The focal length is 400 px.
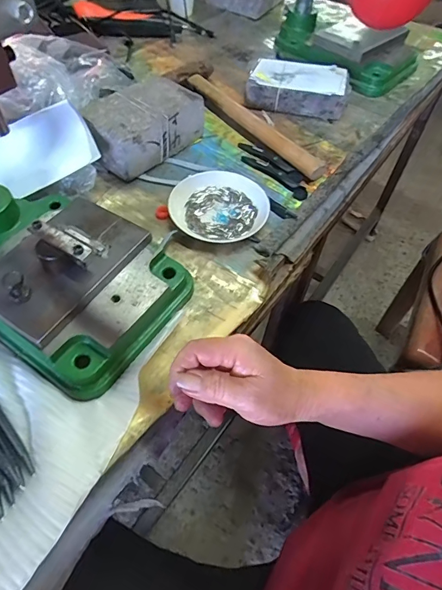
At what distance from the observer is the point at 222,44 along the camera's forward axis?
2.428 ft

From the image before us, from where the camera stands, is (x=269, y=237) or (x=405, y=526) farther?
(x=269, y=237)

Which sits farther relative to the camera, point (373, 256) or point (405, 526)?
point (373, 256)

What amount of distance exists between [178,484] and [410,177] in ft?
3.778

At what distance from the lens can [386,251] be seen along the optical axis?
1172 mm

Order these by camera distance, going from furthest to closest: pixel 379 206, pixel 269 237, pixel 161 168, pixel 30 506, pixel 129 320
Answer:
pixel 379 206, pixel 161 168, pixel 269 237, pixel 129 320, pixel 30 506

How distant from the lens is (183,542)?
29.89 inches

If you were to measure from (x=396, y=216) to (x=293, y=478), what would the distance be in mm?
808

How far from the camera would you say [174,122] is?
1.677ft

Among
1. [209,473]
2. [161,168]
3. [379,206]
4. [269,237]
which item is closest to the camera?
[269,237]

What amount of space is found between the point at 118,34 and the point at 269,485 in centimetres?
90.3

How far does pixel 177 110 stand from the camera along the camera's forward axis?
507mm

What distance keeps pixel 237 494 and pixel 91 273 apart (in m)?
0.620

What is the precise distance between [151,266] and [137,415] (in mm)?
141

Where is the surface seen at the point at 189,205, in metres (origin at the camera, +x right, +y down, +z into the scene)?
(-0.040, -0.113, 0.499)

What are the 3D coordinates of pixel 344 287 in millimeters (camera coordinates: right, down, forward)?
(328, -24, 1085)

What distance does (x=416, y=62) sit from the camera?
690mm

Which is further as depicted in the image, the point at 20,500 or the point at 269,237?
the point at 269,237

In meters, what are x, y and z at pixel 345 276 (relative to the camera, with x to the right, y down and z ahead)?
(0.336, -0.052, 1.100)

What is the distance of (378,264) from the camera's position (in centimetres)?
113.0

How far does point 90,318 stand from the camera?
1.173 ft

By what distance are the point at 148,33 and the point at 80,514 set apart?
30.91 inches

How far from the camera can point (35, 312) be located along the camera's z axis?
13.55 inches
